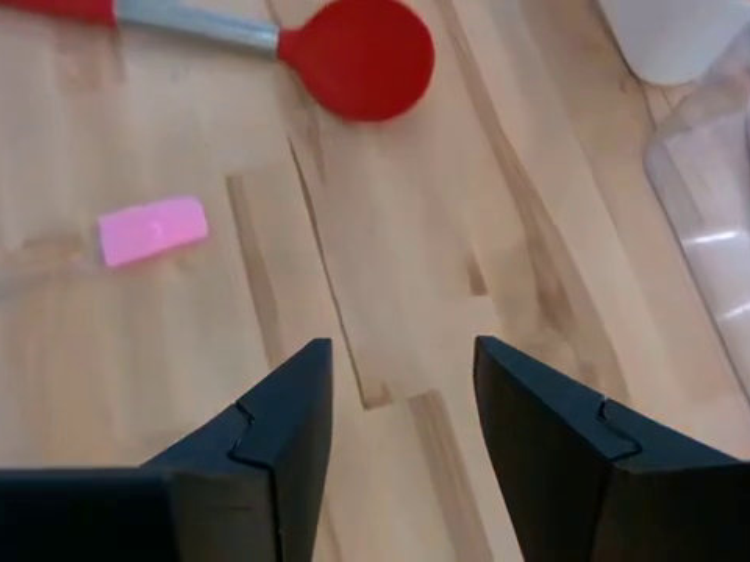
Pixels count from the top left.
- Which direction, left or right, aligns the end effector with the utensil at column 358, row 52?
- left
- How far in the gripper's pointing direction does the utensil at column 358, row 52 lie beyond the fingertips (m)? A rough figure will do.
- 0.23 metres
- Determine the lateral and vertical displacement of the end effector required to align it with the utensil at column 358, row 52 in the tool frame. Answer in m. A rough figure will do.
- left 0.01 metres / up 0.08 metres
